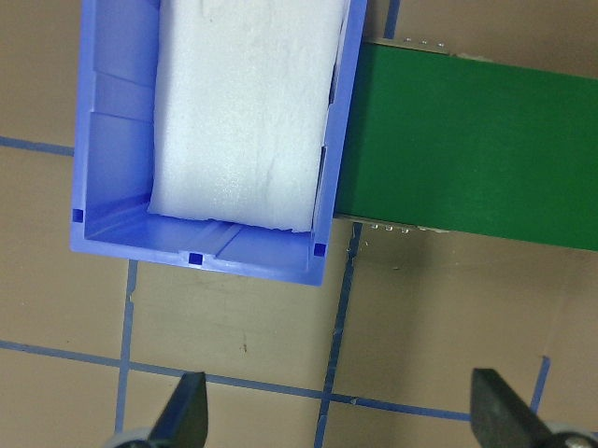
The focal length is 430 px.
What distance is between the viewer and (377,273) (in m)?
0.478

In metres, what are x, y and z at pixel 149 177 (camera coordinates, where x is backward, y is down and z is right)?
(-0.435, -0.048, -0.153)

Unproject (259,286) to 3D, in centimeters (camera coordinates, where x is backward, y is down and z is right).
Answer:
(-48.6, 6.8, -4.7)

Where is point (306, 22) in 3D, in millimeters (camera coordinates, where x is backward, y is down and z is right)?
(-403, -189, 5)

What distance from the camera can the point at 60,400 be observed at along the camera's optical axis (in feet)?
1.708

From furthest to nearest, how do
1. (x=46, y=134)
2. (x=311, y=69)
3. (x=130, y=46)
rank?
(x=46, y=134)
(x=311, y=69)
(x=130, y=46)

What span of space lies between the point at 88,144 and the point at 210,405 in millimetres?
338

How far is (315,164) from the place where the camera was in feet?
1.399

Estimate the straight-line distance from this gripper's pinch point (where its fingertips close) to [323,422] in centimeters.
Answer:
39.5

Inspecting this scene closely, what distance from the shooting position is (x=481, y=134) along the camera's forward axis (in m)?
0.379

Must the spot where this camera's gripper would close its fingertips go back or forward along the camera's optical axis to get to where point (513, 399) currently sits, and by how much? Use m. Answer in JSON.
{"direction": "back", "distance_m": 0.038}

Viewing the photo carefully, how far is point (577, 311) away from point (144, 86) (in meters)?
0.512

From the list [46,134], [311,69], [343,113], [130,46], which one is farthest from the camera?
[46,134]

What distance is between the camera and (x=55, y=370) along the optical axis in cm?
51.3

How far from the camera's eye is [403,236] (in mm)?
470

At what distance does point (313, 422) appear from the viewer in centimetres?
51.4

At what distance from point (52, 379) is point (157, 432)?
49.8 cm

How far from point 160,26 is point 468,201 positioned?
32.9 cm

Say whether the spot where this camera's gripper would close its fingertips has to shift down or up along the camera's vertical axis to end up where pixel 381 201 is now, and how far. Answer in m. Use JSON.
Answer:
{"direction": "up", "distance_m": 0.080}

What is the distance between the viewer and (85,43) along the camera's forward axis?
0.313 m

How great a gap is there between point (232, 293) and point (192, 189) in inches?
5.08

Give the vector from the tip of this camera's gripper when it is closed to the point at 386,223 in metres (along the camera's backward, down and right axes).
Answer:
(-0.235, -0.059, 0.065)

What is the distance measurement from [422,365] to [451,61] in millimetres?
327

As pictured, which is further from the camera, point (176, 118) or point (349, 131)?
point (176, 118)

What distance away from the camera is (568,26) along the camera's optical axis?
16.83 inches

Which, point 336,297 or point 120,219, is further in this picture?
point 336,297

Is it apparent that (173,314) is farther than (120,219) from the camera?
Yes
